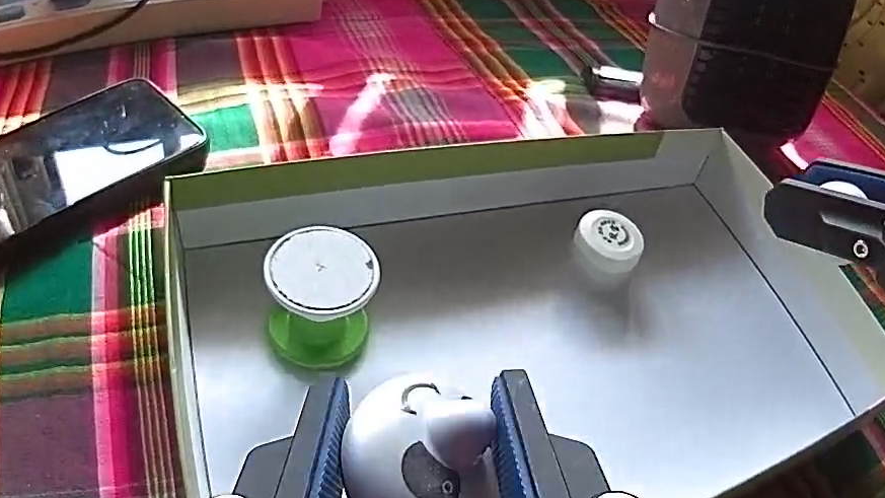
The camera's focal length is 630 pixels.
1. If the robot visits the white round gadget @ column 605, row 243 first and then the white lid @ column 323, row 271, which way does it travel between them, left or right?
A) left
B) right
A) left
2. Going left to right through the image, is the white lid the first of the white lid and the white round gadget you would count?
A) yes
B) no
A) yes
